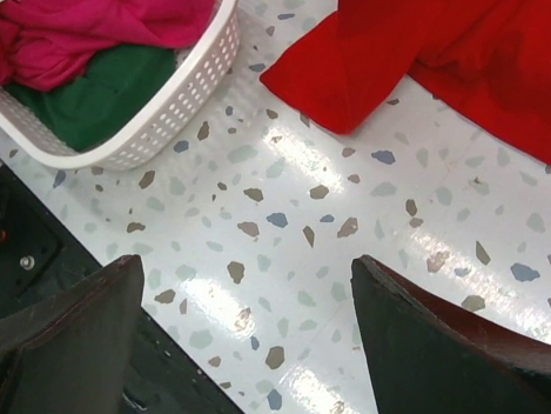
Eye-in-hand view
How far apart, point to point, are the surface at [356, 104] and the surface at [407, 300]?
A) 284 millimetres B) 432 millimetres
A

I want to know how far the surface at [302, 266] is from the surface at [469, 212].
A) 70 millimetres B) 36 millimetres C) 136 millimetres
C

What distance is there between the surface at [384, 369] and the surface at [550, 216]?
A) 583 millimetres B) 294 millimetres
B

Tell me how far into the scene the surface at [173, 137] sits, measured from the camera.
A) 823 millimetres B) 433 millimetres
B

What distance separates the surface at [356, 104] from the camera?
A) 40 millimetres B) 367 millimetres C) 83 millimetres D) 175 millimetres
B

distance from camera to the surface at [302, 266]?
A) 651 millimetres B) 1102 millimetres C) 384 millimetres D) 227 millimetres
C

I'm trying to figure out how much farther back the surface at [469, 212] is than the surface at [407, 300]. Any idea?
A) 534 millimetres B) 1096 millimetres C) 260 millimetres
C

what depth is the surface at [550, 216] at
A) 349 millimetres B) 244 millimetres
A

